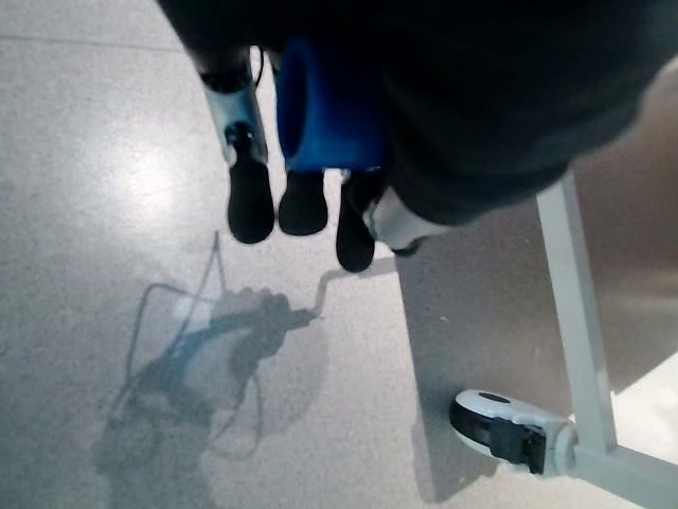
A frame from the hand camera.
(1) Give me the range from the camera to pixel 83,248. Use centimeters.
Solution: 32.1cm.
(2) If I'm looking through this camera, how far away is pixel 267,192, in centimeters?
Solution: 11.4cm.
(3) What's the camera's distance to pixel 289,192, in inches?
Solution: 4.8in.
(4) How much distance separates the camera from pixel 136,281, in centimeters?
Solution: 33.5cm.
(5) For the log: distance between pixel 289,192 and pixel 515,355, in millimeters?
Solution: 514mm.
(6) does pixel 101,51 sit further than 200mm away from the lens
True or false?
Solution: True.
